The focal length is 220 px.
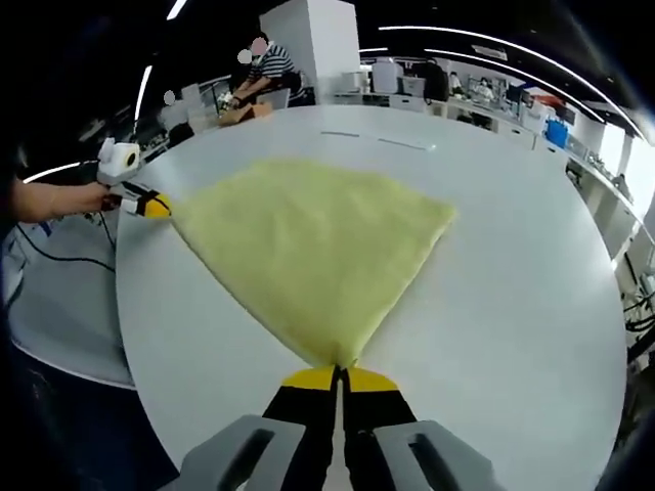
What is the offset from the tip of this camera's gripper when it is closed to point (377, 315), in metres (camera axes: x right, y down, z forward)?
(0.016, -0.021, 0.013)

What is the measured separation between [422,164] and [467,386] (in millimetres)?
325

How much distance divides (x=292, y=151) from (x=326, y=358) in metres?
0.404

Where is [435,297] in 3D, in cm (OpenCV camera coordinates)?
(7.5, 2.4, 15.0)

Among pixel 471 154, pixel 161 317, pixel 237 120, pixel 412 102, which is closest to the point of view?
pixel 161 317

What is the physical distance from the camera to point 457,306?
143mm

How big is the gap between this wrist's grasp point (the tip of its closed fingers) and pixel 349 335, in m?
0.012

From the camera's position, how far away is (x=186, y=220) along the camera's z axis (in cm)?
25.9

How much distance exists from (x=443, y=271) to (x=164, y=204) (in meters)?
0.402

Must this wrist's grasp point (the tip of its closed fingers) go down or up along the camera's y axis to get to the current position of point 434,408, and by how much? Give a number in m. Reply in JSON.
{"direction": "down", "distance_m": 0.031}

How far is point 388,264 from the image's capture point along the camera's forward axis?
0.165 m

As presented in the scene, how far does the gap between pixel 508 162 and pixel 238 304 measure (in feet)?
1.913

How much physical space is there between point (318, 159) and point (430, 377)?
35.9 centimetres

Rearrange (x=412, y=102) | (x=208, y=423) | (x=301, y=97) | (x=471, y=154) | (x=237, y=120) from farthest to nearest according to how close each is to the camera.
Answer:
(x=412, y=102)
(x=301, y=97)
(x=237, y=120)
(x=471, y=154)
(x=208, y=423)

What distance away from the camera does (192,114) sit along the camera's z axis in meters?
3.042

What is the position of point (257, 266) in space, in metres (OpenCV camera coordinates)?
(-0.068, 0.002, 0.179)

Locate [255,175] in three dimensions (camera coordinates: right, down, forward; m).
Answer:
(-0.134, -0.148, 0.320)

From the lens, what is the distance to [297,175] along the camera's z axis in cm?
29.3

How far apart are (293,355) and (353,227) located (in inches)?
4.77

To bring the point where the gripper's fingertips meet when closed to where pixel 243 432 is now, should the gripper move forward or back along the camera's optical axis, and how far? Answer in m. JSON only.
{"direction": "back", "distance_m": 0.080}

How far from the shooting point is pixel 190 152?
655mm

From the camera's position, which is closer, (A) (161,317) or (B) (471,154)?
(A) (161,317)

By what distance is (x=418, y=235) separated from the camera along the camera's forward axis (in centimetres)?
18.2

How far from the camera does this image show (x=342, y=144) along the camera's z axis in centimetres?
39.8

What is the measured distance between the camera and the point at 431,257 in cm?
17.6

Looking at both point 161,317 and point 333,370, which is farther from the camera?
point 161,317
